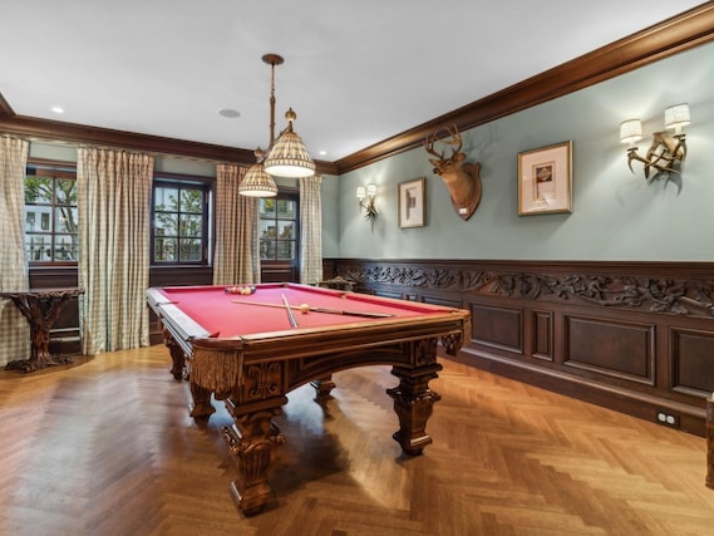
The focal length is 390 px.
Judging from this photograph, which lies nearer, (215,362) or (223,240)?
(215,362)

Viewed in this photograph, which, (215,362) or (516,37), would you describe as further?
(516,37)

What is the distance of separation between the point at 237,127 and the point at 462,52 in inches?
112

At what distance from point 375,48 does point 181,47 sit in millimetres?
1465

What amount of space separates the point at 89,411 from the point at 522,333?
147 inches

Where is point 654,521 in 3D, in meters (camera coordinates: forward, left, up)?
(1.74, -1.34, -1.15)

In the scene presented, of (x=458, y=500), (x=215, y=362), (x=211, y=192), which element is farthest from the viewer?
(x=211, y=192)

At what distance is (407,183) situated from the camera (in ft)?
16.6

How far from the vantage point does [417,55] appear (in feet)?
10.0

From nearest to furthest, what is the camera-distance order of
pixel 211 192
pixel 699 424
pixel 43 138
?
1. pixel 699 424
2. pixel 43 138
3. pixel 211 192

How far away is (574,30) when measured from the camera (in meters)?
2.70

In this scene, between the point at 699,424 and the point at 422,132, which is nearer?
the point at 699,424

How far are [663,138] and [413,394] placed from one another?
2.47 meters

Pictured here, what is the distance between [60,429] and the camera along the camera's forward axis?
2639mm

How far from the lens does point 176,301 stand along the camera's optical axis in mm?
2960

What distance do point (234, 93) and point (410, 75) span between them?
5.57 ft

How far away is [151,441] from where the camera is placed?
2493 mm

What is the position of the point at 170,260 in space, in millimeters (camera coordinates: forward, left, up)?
(5404, 2609, 105)

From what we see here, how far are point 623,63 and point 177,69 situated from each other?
3.55 meters

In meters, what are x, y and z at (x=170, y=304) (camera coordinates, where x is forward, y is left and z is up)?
(2.72, 1.31, -0.26)

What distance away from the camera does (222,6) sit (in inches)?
96.5

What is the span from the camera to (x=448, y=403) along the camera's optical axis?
313cm

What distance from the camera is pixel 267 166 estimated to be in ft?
8.64
